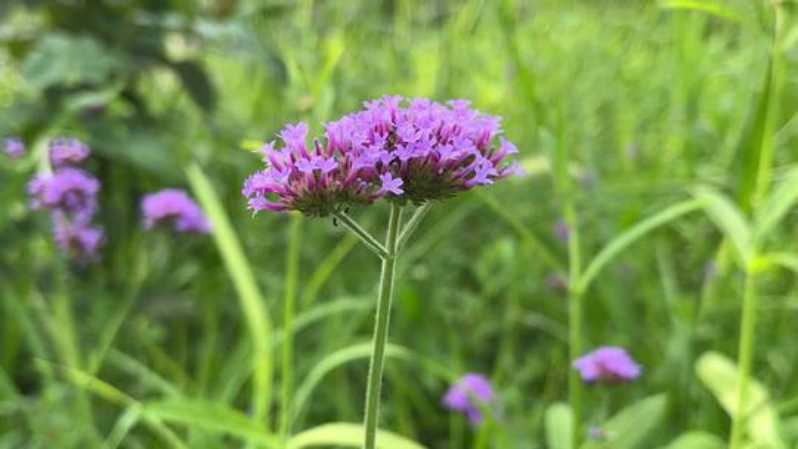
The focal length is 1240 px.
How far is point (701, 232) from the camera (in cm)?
79.6
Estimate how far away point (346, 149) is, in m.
0.43
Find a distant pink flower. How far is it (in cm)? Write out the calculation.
Pixel: (608, 365)
Edge pixels: (574, 365), (639, 367)
Apparent size = √((639 - 574)² + (367 - 365)²) = 65 px
Physical size ≈ 3.1 cm
Depth = focal length × physical size / apparent size = 1240 × 3.1 / 65 = 59.1 cm
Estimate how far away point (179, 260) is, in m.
0.79
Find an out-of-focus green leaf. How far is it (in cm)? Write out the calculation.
Pixel: (68, 62)
Edge pixels: (22, 65), (117, 59)
Apparent size = √((117 - 22)² + (65 - 59)²) = 95 px
Physical size ≈ 5.3 cm
Depth = focal length × physical size / apparent size = 1240 × 5.3 / 95 = 69.2 cm
